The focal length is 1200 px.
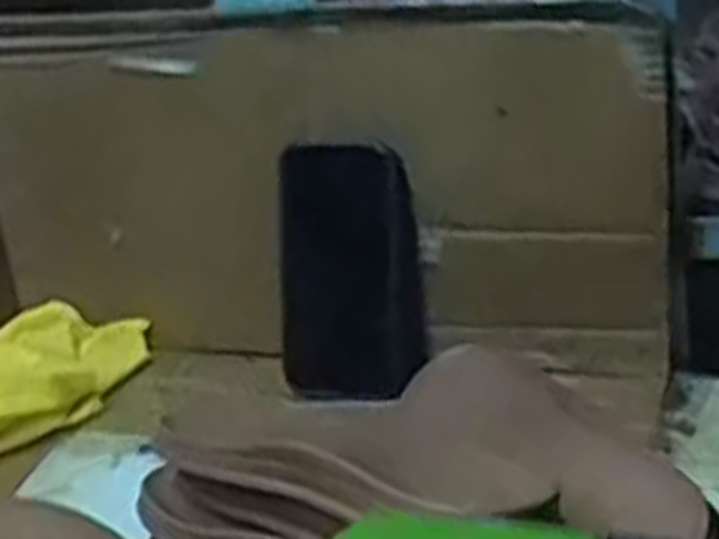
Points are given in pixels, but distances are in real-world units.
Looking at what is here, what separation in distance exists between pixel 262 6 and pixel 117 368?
11.05 inches

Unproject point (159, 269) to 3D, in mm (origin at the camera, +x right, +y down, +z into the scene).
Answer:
(-148, 0, 912)

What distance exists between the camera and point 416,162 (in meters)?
0.84

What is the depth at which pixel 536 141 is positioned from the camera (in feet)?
2.50

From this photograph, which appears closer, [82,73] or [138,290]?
[82,73]

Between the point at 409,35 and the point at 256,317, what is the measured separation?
269mm

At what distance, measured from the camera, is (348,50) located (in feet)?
2.60

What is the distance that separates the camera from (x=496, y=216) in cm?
84.1

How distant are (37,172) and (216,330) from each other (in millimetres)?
174

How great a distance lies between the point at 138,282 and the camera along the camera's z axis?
920mm

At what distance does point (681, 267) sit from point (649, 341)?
55 millimetres

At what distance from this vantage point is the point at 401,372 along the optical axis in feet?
2.64

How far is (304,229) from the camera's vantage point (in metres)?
0.79

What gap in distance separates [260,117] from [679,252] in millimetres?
313

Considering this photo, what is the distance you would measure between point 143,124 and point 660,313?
1.242ft

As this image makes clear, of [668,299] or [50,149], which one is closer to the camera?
[668,299]

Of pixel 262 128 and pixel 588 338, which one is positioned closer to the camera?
pixel 588 338

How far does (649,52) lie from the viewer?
0.73 meters

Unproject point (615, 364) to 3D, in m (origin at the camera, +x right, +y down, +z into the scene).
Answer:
(0.169, 0.063, 0.781)

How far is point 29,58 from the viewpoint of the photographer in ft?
2.77

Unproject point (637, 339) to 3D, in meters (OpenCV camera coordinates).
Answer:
(0.180, 0.046, 0.765)
